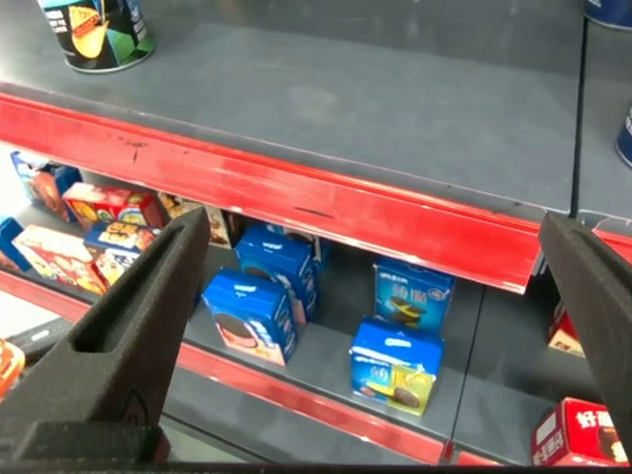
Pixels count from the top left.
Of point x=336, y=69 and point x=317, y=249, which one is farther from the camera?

point x=317, y=249

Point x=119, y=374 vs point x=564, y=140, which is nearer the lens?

point x=119, y=374

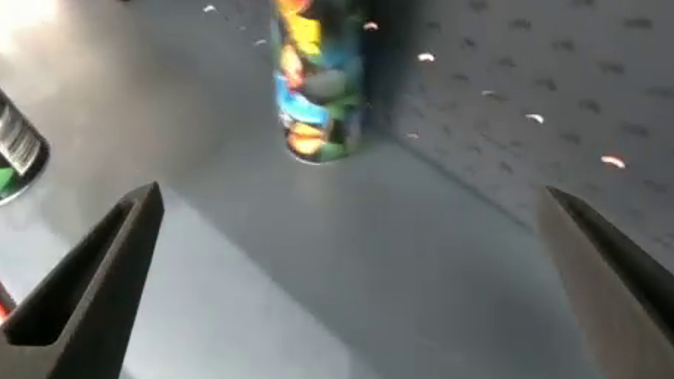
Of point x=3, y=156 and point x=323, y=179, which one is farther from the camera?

point x=323, y=179

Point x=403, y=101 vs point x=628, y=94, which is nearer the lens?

point x=628, y=94

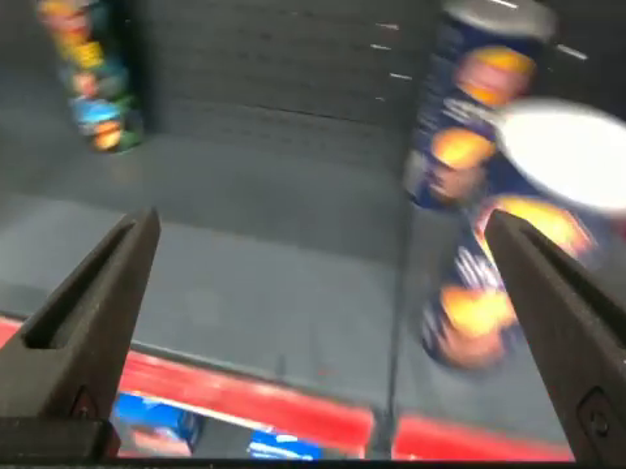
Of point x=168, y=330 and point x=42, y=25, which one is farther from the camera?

point x=42, y=25

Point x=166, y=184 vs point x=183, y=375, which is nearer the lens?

point x=183, y=375

